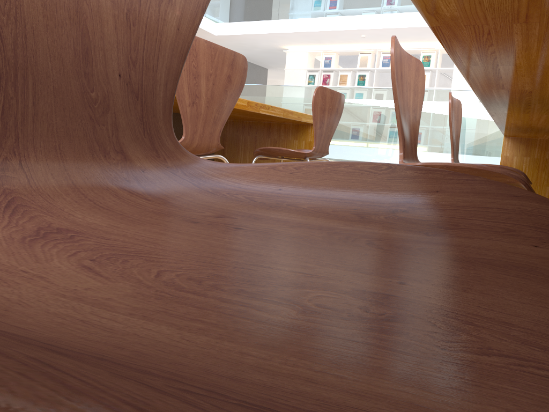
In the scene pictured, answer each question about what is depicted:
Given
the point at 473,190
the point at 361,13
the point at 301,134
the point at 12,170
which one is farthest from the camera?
the point at 361,13

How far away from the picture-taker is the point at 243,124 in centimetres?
311

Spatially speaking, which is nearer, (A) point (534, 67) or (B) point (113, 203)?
(B) point (113, 203)

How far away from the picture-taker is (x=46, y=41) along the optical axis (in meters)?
0.26

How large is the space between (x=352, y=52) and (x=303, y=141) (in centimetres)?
660

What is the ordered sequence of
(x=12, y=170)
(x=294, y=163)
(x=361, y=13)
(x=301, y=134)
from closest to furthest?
(x=12, y=170) < (x=294, y=163) < (x=301, y=134) < (x=361, y=13)

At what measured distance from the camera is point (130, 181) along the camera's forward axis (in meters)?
0.30

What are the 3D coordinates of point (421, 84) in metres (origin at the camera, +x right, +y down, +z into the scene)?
(0.43, -0.36, 1.40)

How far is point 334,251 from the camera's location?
21cm

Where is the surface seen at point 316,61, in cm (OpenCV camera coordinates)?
(94, -325, 1074)

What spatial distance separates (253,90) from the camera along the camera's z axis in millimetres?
3158

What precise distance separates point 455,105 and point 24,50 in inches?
86.5

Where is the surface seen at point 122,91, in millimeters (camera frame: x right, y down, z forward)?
(-99, -75, 311)

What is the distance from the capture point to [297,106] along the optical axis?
3.05 m

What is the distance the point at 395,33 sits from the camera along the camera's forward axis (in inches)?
300

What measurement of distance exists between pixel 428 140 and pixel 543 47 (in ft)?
7.37

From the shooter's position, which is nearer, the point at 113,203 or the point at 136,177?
the point at 113,203

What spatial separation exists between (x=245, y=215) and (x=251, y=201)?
0.05 m

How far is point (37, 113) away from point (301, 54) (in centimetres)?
955

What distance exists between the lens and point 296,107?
3.05 m

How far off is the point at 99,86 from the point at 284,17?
8560mm

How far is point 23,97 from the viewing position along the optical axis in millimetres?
250

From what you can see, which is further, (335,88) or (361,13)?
(361,13)
